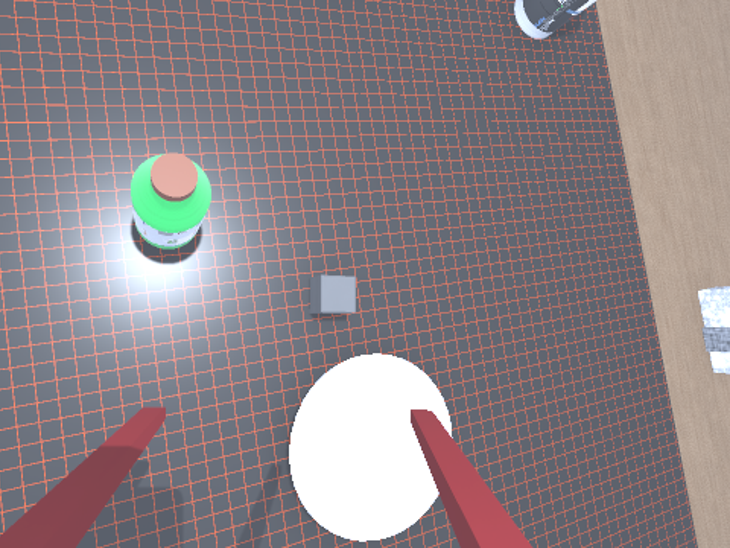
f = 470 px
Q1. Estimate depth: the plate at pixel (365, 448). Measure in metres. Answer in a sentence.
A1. From where the picture was taken, the plate at pixel (365, 448) is about 0.478 m away.

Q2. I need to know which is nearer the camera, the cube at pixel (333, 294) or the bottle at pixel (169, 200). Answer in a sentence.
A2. Comparing the cube at pixel (333, 294) and the bottle at pixel (169, 200), the smaller distance from the camera belongs to the bottle.

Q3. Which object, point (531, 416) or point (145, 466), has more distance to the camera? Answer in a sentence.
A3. Of point (531, 416) and point (145, 466), the camera is farther from point (531, 416).

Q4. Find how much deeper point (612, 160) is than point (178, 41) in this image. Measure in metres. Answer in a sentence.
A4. Relative to the camera, point (612, 160) is deeper than point (178, 41) by 0.234 m.

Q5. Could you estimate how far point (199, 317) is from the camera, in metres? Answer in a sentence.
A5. The z-distance from the camera to point (199, 317) is 0.426 m.

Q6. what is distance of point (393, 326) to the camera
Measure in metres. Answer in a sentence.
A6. The range from the camera to point (393, 326) is 0.510 m.

